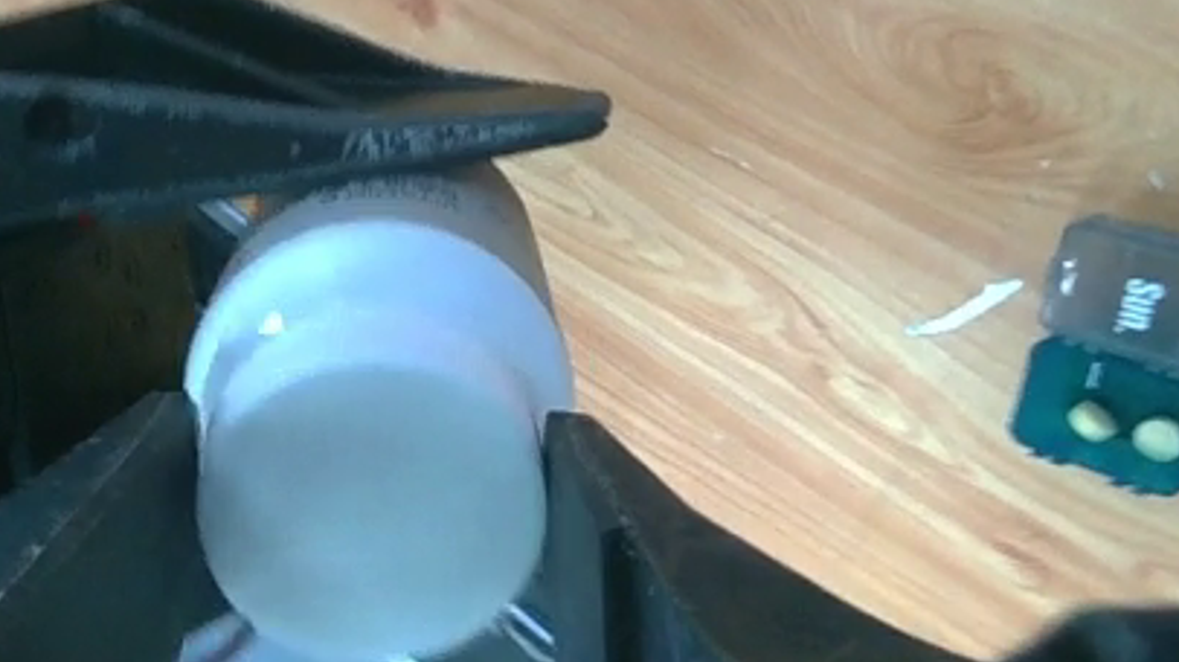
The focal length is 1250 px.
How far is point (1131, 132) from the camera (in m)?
0.289
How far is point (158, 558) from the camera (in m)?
0.127
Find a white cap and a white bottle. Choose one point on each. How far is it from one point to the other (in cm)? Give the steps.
White cap: pixel (370, 483), depth: about 13.5 cm
White bottle: pixel (378, 367), depth: about 13.1 cm
Gap across the image: about 1.3 cm
Depth gap = 13.5 - 13.1 = 0.4 cm
Distance = sqrt(gap across the image^2 + depth gap^2) = sqrt(1.3^2 + 0.4^2) = 1.4 cm
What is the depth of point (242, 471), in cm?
13.5
